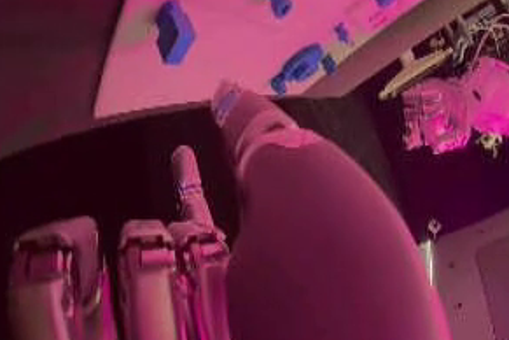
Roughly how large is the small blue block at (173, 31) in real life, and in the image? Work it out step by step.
Actual span ~ 3.0 cm
Edge pixels: (165, 2), (181, 60)
Apparent span = sqrt((181 - 165)**2 + (60 - 2)**2) = 60 px
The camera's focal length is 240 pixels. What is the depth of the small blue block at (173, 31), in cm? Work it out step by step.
Depth = focal length * actual span / apparent span = 240 * 3.0 / 60 = 12.0 cm
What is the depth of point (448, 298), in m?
1.494
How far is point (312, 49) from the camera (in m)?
0.265
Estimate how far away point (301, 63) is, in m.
0.280
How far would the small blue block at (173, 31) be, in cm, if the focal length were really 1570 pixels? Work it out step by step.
Depth = focal length * actual span / apparent span = 1570 * 3.0 / 60 = 78.5 cm
